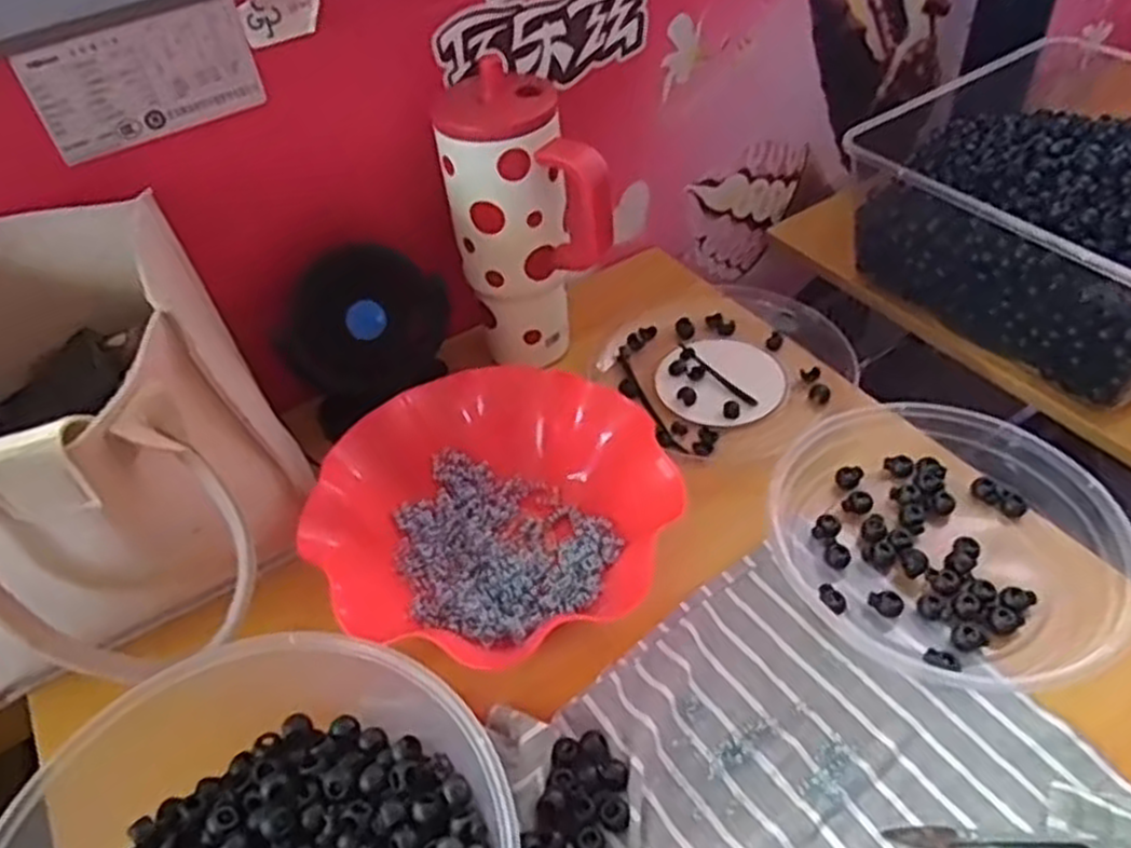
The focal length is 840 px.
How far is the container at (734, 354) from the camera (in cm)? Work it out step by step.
Edges: (594, 372), (859, 372)
True size: about 21.2 cm
Size in the image = 859 - 594 = 265 px
Distance from the camera = focal length * true size / size in the image = 840 * 21.2 / 265 = 67.2 cm
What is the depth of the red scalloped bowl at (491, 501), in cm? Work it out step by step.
Edges: (300, 513), (684, 513)
True size: about 24.9 cm
Size in the image = 684 - 300 = 384 px
Distance from the camera = focal length * true size / size in the image = 840 * 24.9 / 384 = 54.5 cm
